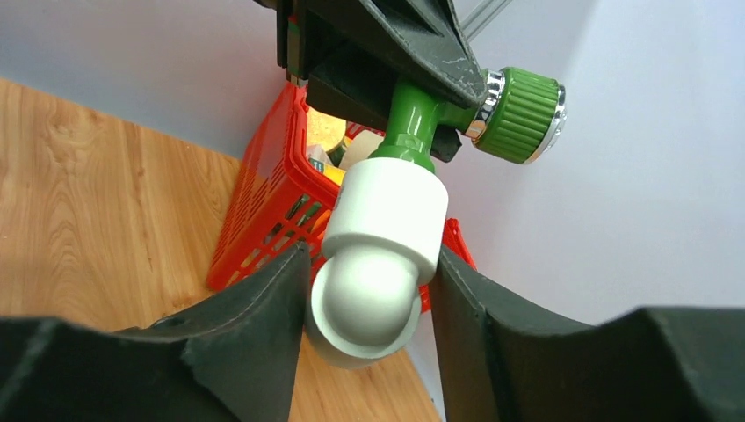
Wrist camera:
Depth-wise, of the white elbow fitting and the red basket, the nearer is the white elbow fitting.
The physical length of the white elbow fitting comes to roughly 2.8 inches.
The physical width of the white elbow fitting comes out to 1.5 inches.
